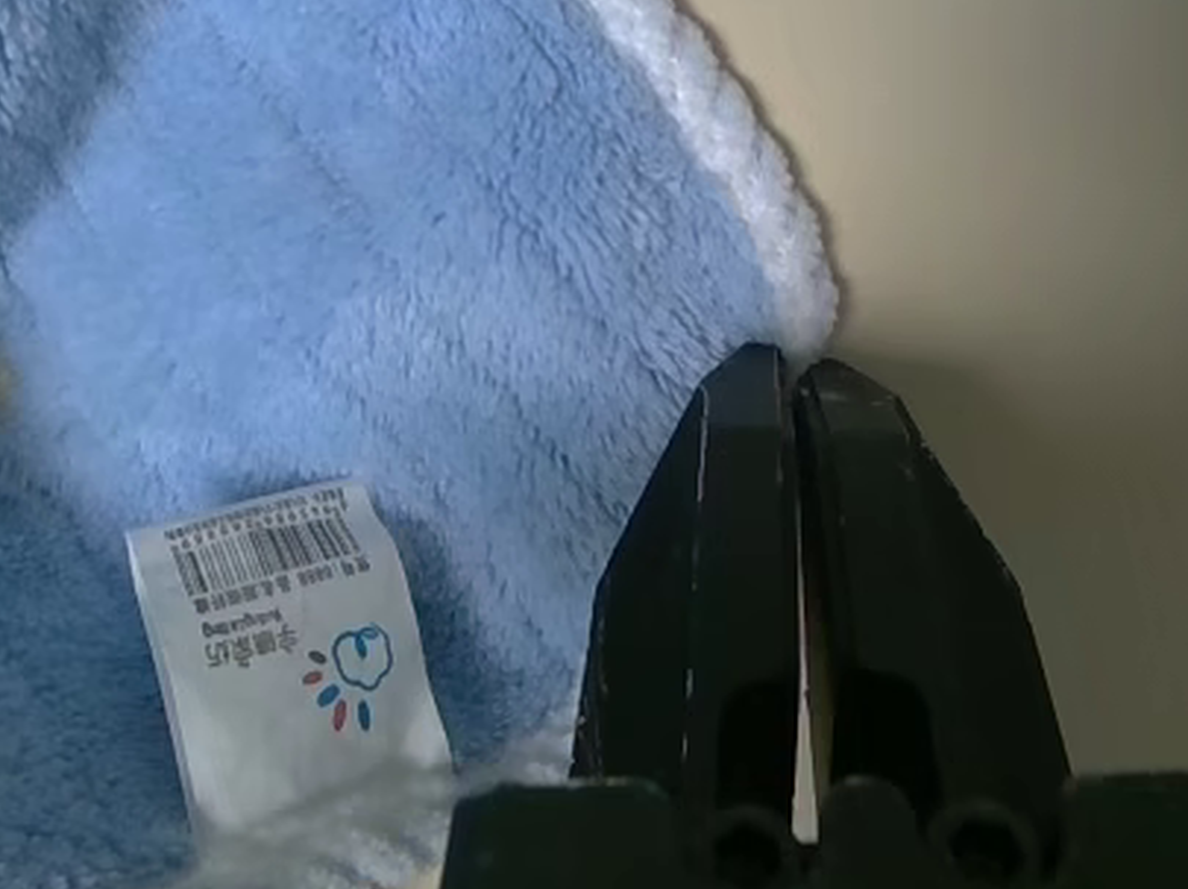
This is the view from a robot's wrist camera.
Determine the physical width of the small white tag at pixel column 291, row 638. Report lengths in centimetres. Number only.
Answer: 2.5
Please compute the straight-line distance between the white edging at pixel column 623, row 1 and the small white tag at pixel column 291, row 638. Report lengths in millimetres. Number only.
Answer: 71
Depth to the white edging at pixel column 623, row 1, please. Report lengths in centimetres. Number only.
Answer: 11.4
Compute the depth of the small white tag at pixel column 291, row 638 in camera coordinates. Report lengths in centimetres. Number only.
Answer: 11.5
